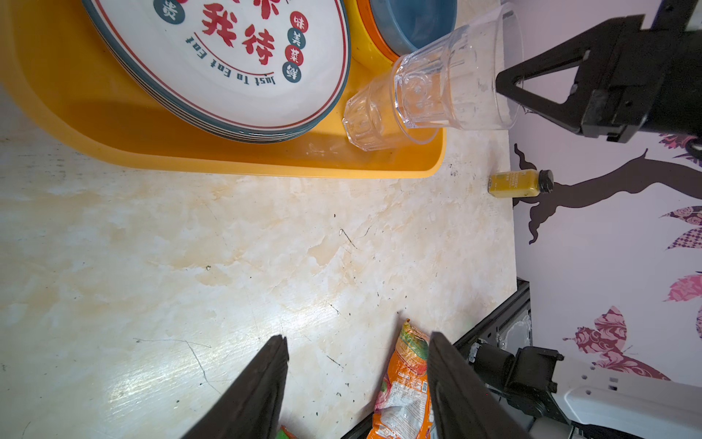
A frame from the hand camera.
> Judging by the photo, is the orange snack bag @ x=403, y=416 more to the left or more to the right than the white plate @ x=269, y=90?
right
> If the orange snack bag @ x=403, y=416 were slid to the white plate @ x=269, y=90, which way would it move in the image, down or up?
up
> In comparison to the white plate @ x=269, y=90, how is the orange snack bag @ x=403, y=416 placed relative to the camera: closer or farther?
farther
